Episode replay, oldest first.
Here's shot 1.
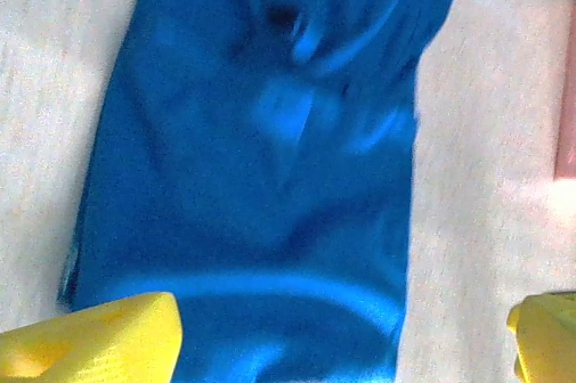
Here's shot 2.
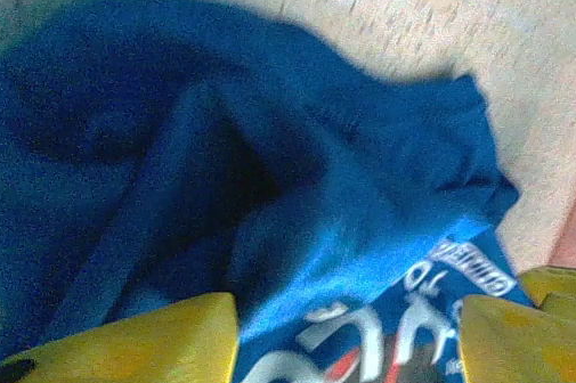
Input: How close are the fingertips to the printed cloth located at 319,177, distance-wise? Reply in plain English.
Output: Around 31 mm to the printed cloth located at 319,177.
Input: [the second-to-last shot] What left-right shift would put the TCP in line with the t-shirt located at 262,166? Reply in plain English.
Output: Maybe 51 mm left.
